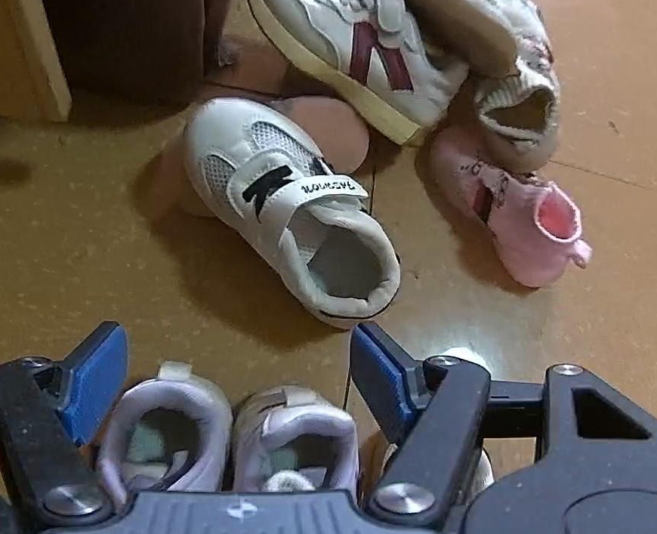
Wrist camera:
is the camera less than 0.22 m away from the pink shoe @ (517,208)
Answer in JSON.
Answer: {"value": false}
Which is closest to the camera between the floor @ (623,12) and the black strap @ (266,188)? Answer in JSON.
Answer: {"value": "black strap"}
Work out how far point (129,221) is from the camera's viewpoint. (Unit: meters) Answer in JSON.
Answer: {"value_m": 0.352}
Estimate the camera's range to point (72,219). (Unit: meters) Answer in JSON.
Answer: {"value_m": 0.344}
Can you tell how much farther the camera is from point (633,26) than from point (546,404)? (Unit: meters) Answer in JSON.
Answer: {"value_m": 0.451}
From this vantage point, how far off is point (423,260)? (Unit: meters) Answer in JSON.
Answer: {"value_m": 0.385}
Could you estimate how far point (8,67) is from the camera? (Unit: meters) Answer in JSON.
Answer: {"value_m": 0.240}
